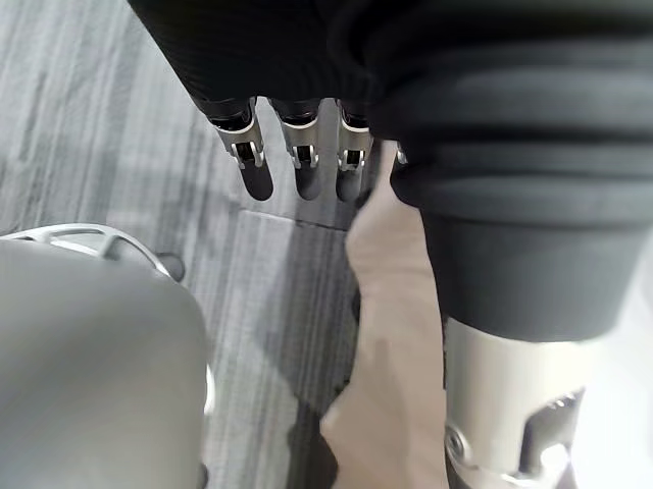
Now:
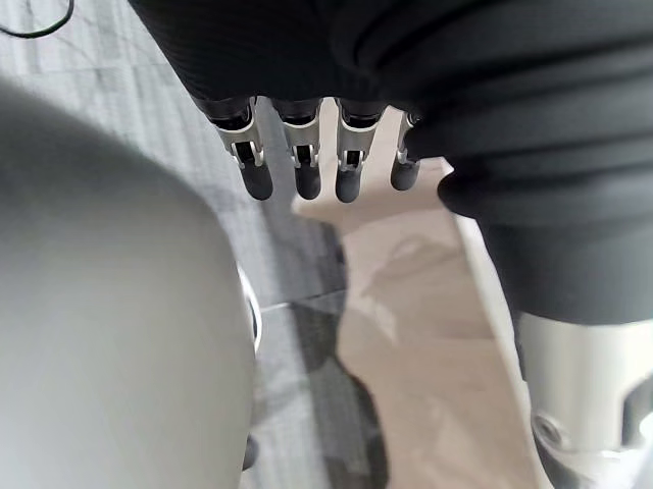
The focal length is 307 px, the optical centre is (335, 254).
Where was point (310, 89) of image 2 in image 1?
on the gripper
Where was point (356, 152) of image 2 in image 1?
on the gripper
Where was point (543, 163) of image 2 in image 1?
on the gripper
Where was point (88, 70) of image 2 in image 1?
hidden
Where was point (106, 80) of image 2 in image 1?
hidden
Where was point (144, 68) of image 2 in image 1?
hidden
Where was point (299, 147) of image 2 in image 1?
on the gripper
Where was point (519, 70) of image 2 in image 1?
on the gripper
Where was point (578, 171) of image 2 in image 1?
on the gripper
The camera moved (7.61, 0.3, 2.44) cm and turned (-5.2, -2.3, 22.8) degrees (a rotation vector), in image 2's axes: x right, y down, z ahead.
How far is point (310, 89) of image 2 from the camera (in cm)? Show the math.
Same point in image 1: it moves with the camera, so can't triangulate
Depth by eye ≈ 8.2 cm
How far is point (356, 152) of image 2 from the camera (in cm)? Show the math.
Same point in image 1: it moves with the camera, so can't triangulate
Depth by eye ≈ 14.7 cm
